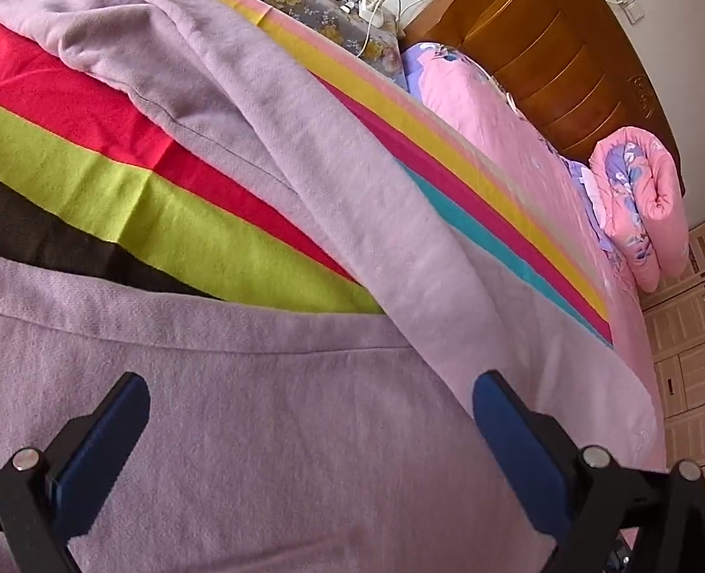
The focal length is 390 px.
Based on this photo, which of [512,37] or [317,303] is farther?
[512,37]

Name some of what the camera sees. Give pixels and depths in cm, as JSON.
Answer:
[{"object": "headboard", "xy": [555, 46], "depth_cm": 110.1}, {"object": "striped blanket", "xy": [16, 103], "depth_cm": 12.5}, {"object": "pants", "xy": [219, 483], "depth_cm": 14.1}]

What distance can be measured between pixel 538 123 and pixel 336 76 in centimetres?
142.2

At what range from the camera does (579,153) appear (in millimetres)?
1478

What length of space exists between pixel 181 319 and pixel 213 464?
0.063 m

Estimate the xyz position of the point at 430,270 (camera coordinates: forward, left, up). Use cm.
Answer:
(22.0, -4.4, 0.9)

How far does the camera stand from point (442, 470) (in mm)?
220

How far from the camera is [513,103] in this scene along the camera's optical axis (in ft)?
4.080

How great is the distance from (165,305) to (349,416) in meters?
0.105

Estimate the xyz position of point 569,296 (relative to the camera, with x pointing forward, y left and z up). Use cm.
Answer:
(46.4, -28.9, -1.7)

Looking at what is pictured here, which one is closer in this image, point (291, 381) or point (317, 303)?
point (291, 381)

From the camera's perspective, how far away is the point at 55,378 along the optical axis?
4.44 inches

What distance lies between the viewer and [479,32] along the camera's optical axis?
1.094 meters

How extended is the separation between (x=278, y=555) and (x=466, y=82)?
1.128 metres

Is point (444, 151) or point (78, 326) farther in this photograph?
point (444, 151)

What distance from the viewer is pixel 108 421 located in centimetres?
7.7

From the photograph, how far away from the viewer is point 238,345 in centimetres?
16.8

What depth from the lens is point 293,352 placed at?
186 millimetres
